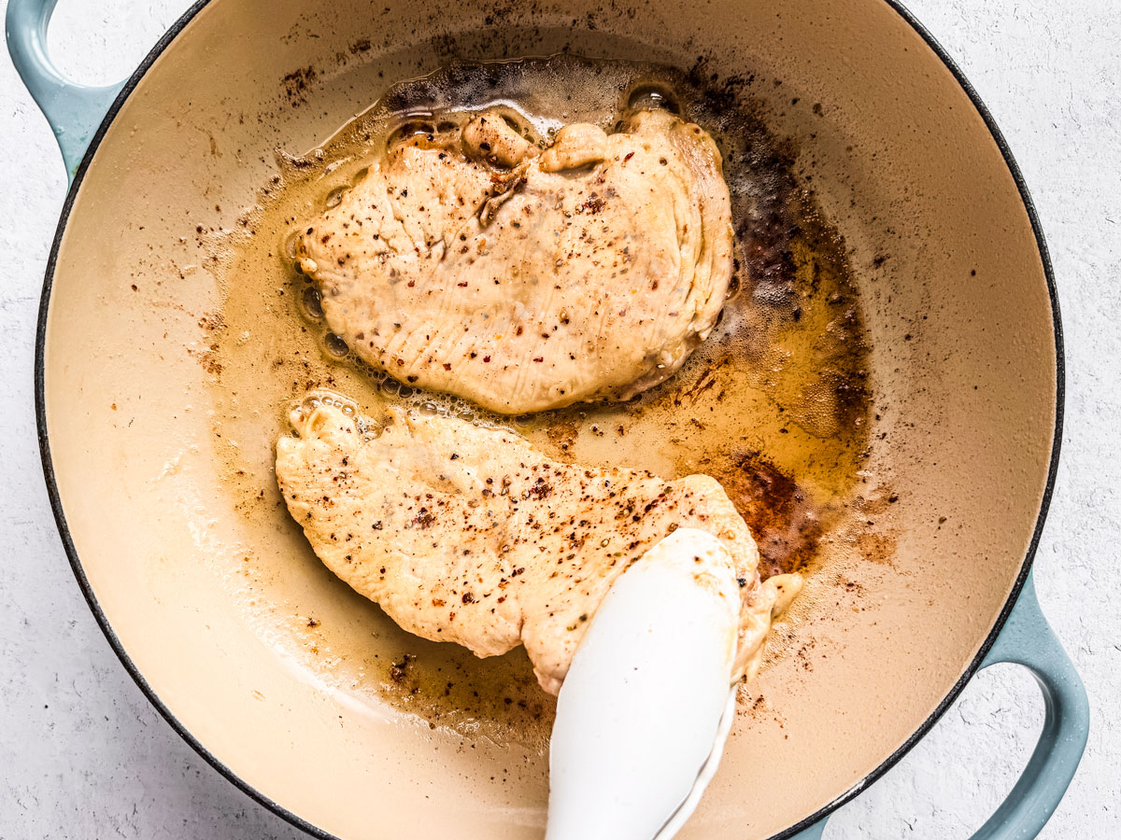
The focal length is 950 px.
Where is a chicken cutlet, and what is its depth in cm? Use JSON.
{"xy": [495, 527], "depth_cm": 27.3}
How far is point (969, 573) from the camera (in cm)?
27.1
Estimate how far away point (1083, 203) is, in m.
0.299
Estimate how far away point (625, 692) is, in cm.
23.0
